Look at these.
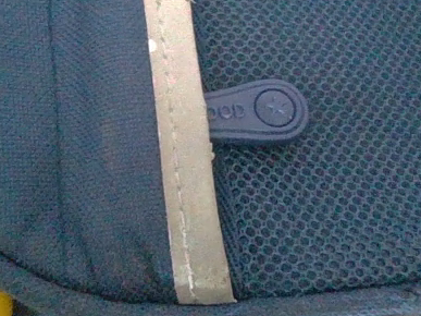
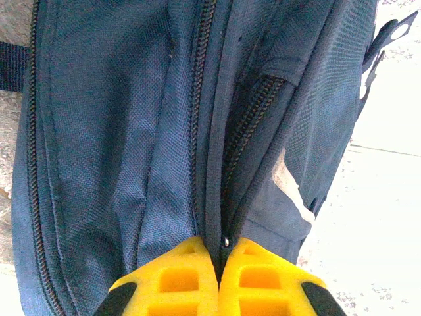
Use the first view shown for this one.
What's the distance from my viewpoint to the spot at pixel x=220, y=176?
0.092 meters.

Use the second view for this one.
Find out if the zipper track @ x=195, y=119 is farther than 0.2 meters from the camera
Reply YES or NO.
NO.

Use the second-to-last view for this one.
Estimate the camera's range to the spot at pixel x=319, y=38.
0.107 meters.

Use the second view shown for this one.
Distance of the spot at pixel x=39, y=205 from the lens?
0.113 meters.

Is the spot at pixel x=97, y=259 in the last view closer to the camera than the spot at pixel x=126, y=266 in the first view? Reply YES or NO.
NO.

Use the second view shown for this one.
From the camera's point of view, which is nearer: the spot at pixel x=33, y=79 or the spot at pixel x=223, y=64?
The spot at pixel x=223, y=64.

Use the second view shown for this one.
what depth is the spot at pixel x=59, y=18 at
0.106 meters.

